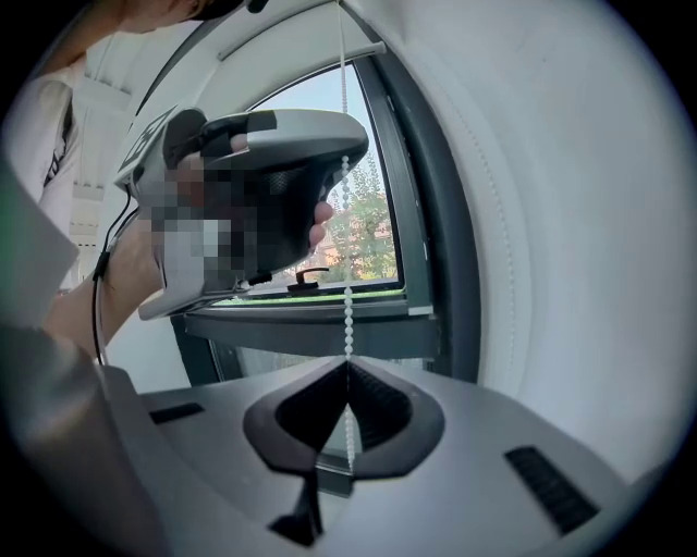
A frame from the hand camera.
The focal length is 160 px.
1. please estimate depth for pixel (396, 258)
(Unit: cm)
I'd say 43.2 centimetres.
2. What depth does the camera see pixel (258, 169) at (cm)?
Its depth is about 9.9 centimetres.
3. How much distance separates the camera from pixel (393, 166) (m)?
I'd say 0.207 metres.
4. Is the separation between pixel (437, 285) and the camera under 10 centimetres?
no
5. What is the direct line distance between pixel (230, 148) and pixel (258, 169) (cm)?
They're about 2.5 centimetres apart.
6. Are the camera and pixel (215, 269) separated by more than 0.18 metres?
no
